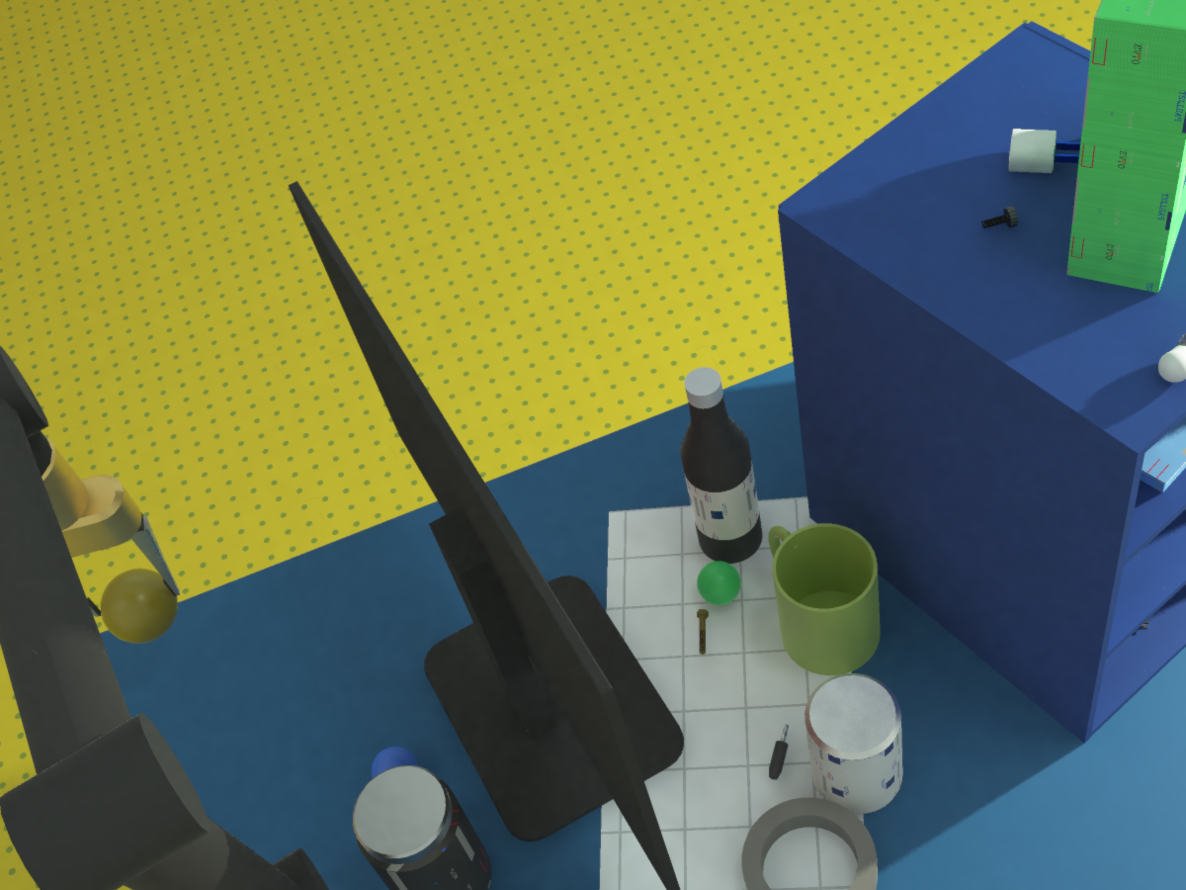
How far is the mug at column 823, row 582 located from the monitor at column 517, row 625? approx. 0.31 m
How far is the ball at column 138, row 606 from where the picture was taken? approx. 1.35 m
How far back from the lens is the monitor at column 517, row 625? approx. 1.21 m
In this image, which is closer: the plug at column 1038, row 151 or point column 845, row 523? the plug at column 1038, row 151
The plug at column 1038, row 151 and the ball at column 138, row 606: distance? approx. 0.83 m
If I drew a straight line from point column 1129, row 558 to point column 938, row 477, how long would it be? approx. 0.17 m
